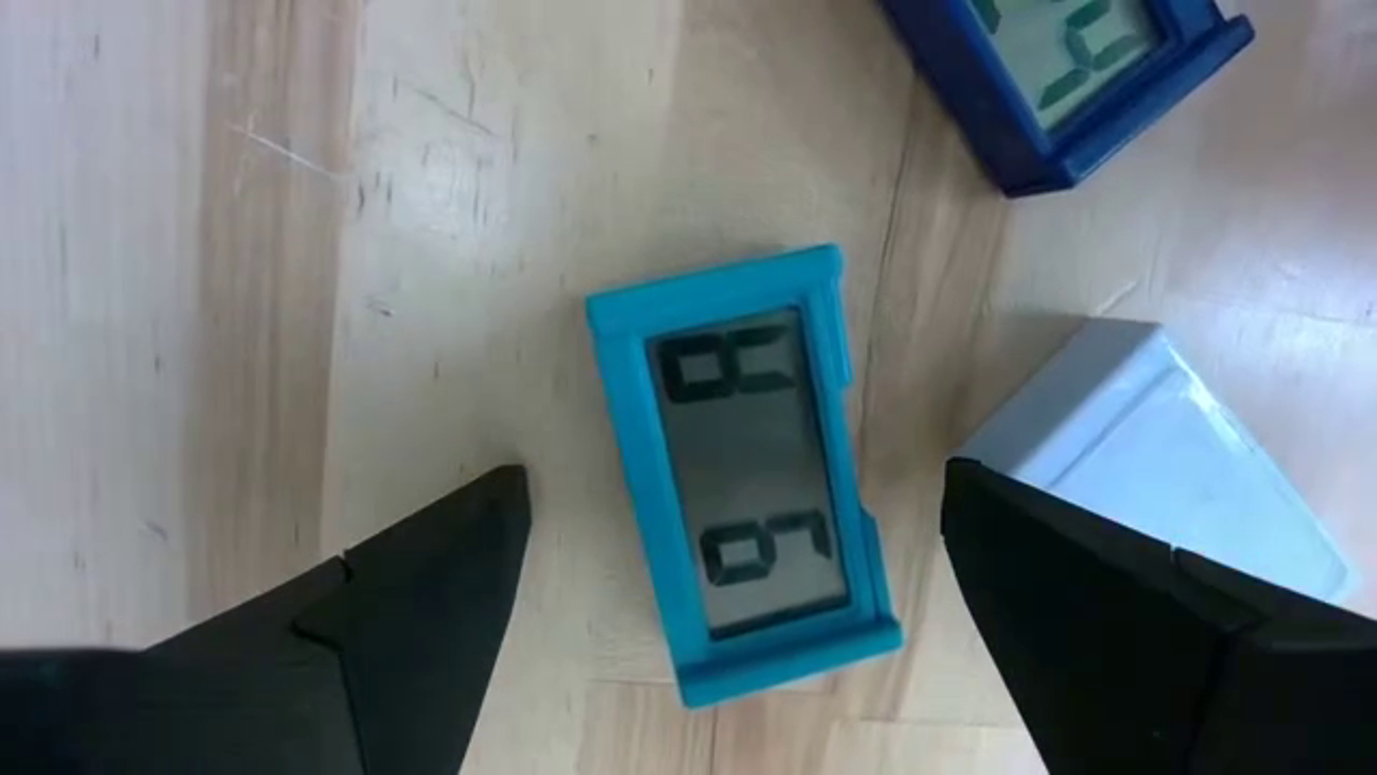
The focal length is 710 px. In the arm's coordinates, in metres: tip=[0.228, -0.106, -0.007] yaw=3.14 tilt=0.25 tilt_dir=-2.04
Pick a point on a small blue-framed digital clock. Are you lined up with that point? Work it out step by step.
Small blue-framed digital clock: pixel (719, 341)
Going straight down, the gripper lands at: (753, 504)
Offset right in the image ≈ -0.007 m
Offset up in the image ≈ 0.026 m
Image right, in the arm's axes = (cos(yaw), sin(yaw)) = (cos(3.14), sin(3.14)) = (-1.000, 0.002)
Image up, in the arm's axes = (-sin(yaw), cos(yaw)) = (-0.002, -1.000)
Move = offset right · image right + offset up · image up = -0.007 · (-1.000, 0.002) + 0.026 · (-0.002, -1.000) = (0.007, -0.026) m
Goal = tip + move = (0.228, -0.106) + (0.007, -0.026) = (0.235, -0.132) m
Distance to move = √(0.007² + (-0.026)²) = 0.027 m
Lined up (within 0.02 m)? 0.027 ≥ 0.02, so no
